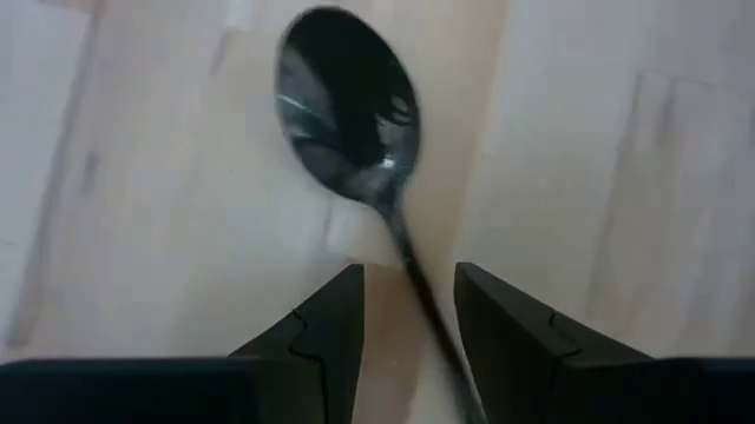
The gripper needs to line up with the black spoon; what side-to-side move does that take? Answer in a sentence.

The left/right displacement of the black spoon relative to the tool tip is 0.8 inches to the left.

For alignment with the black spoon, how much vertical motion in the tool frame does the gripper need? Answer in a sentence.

Relative to where the jaws point in the wrist view, the black spoon is 1.9 inches up.

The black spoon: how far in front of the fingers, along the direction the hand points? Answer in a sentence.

Depth-wise, along the approach, the black spoon lies in front of the fingers by 0.6 inches.

